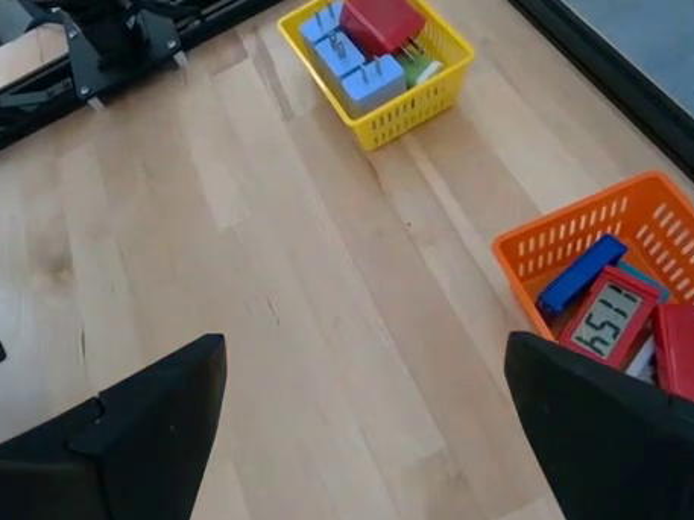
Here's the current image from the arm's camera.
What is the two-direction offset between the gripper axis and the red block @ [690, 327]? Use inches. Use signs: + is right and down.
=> [7.8, 2.9]
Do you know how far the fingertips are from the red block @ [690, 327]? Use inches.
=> 10.3
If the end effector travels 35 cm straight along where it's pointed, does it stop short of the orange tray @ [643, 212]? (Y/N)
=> N
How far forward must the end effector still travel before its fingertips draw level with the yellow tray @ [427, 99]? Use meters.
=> 0.324
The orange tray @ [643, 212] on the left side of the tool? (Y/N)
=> N
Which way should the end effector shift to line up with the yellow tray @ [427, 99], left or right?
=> right
